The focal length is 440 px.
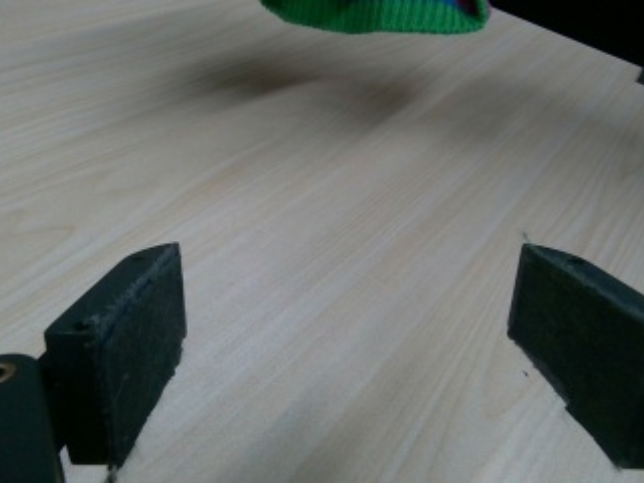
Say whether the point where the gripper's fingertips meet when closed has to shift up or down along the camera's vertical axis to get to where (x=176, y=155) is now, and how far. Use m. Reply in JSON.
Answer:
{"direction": "up", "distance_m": 0.051}

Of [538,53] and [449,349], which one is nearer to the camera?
[449,349]

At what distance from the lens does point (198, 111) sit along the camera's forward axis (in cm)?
24.8

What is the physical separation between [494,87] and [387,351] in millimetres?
244

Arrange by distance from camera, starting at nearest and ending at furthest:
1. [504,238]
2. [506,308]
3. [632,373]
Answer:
[632,373]
[506,308]
[504,238]

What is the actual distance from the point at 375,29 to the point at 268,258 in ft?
0.451

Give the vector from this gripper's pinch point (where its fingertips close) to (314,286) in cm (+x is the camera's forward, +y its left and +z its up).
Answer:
(6.6, 0.9, -1.1)

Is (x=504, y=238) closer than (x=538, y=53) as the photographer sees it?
Yes

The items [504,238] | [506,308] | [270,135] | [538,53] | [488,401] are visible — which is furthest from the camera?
[538,53]

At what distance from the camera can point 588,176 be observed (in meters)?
0.267

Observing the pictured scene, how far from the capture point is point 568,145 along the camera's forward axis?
0.286 metres

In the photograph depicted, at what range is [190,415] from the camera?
5.47 inches

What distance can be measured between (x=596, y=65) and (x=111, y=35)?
39.2 cm

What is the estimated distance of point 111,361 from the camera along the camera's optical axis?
64 mm

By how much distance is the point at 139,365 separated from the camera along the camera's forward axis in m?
0.074

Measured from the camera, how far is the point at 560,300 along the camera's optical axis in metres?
0.080

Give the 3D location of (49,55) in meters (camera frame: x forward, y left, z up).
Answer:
(0.262, 0.168, 0.114)

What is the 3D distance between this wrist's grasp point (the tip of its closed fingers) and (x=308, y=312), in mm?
62

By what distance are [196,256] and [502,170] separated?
0.181 metres

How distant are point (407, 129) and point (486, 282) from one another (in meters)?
0.115

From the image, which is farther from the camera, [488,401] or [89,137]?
[89,137]

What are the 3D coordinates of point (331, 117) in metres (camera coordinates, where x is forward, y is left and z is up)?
(0.265, -0.005, 0.075)

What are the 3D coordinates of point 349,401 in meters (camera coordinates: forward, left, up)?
(0.151, -0.009, -0.055)

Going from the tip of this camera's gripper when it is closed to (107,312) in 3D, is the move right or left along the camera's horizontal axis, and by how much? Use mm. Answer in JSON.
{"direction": "left", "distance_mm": 39}

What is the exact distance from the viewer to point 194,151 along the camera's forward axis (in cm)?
22.3

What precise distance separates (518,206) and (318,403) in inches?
6.16

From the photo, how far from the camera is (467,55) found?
0.356m
